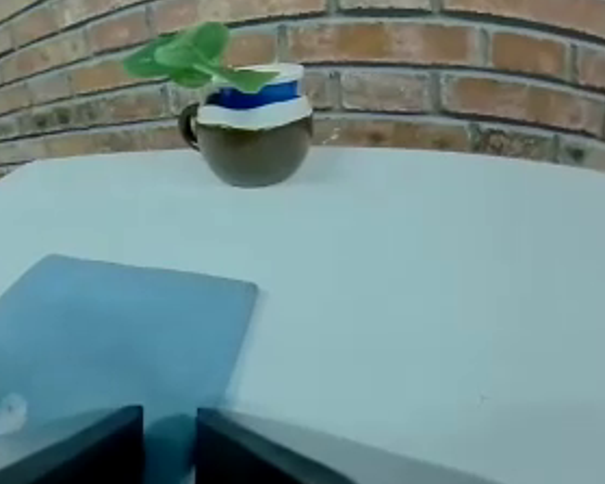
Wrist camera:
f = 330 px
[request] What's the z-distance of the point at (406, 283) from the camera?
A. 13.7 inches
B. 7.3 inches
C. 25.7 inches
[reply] B. 7.3 inches
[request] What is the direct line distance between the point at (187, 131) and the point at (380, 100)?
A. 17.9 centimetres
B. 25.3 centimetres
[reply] B. 25.3 centimetres
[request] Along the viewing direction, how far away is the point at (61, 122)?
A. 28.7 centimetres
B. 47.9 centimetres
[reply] B. 47.9 centimetres
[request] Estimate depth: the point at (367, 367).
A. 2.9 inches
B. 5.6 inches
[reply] B. 5.6 inches
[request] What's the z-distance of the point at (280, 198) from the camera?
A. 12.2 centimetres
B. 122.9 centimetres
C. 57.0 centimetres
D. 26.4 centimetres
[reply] D. 26.4 centimetres
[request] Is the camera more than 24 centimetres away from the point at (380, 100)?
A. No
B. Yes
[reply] B. Yes
